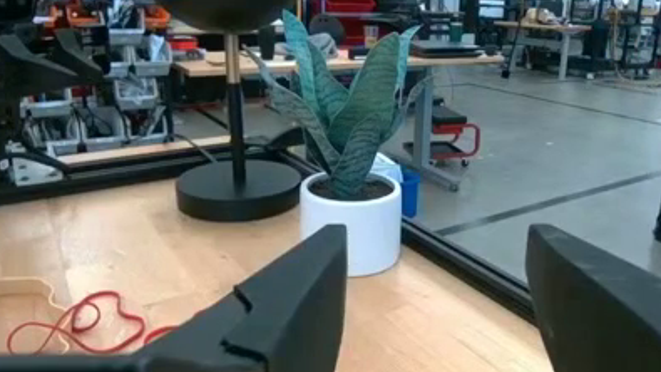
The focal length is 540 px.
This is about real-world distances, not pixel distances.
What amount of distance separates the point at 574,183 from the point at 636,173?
517 millimetres

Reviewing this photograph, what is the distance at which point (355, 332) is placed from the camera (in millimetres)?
425

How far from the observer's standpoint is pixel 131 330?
0.434 m

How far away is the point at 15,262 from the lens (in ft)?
1.769

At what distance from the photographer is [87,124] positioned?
91.49 inches

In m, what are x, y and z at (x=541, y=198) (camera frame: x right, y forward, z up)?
(1.173, 2.924, -0.070)

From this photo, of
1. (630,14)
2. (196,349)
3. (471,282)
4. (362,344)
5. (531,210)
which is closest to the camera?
(196,349)

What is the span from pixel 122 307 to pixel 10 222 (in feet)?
0.819

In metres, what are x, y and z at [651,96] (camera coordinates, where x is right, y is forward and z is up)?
(3.255, 5.148, 0.902)

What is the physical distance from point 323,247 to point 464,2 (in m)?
5.823

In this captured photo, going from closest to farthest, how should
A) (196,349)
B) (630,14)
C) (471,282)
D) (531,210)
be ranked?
1. (196,349)
2. (471,282)
3. (531,210)
4. (630,14)

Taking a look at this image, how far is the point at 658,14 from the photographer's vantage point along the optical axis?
509.9 centimetres

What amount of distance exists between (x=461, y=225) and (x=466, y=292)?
219.4 cm

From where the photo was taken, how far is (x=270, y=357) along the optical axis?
0.202 ft

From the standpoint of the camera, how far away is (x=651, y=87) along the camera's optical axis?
5.400 metres

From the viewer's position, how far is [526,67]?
6.039m

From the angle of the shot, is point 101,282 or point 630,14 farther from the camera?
point 630,14

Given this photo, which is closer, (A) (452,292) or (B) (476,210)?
(A) (452,292)

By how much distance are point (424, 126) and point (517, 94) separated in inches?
102.99

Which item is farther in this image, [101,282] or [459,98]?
[459,98]

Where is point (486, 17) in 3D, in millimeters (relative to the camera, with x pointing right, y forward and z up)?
(1617, 5411, 1747)

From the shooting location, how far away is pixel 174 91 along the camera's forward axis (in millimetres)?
2421

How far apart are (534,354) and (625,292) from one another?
358mm
